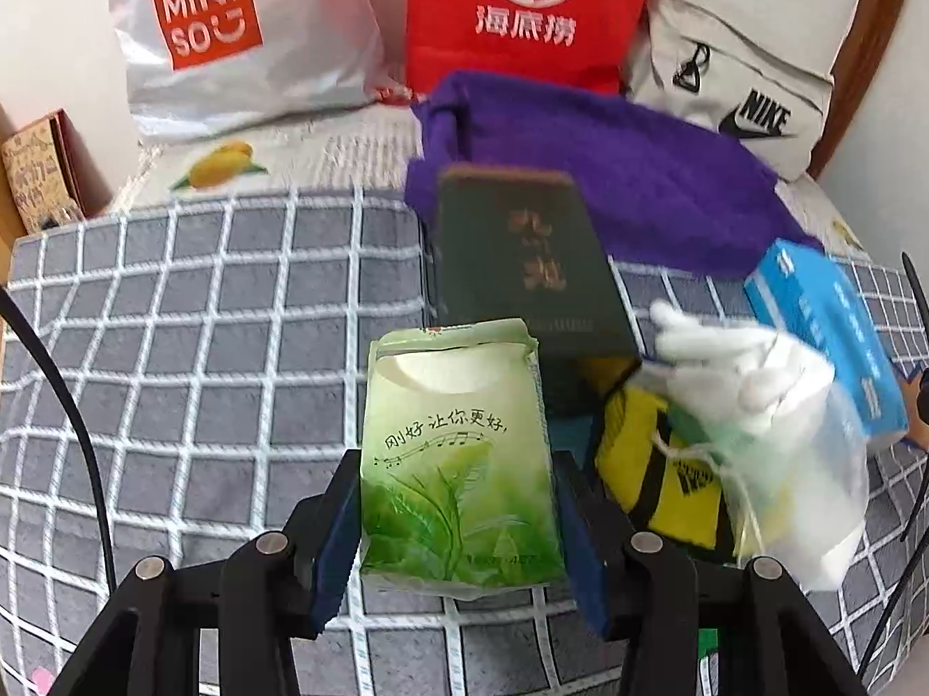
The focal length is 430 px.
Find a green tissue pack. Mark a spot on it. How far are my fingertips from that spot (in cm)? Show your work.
Where the fingertips would meet: at (456, 463), depth ≈ 13.1 cm
Green tissue pack: at (455, 460), depth ≈ 10.5 cm
Ahead = object depth - fingertip depth = 10.5 - 13.1 = -2.6 cm
Right of the fingertips ≈ 0.0 cm
Down from the fingertips ≈ -0.8 cm
Distance = √(ahead² + right² + down²) = √((-2.6)² + 0.0² + (-0.8)²) = 2.7 cm
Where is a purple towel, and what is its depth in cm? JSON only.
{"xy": [675, 193], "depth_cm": 32.7}
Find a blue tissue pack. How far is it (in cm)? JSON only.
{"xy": [799, 291], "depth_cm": 21.9}
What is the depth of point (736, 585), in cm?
6.3
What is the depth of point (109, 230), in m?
0.219
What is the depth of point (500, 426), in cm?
11.0
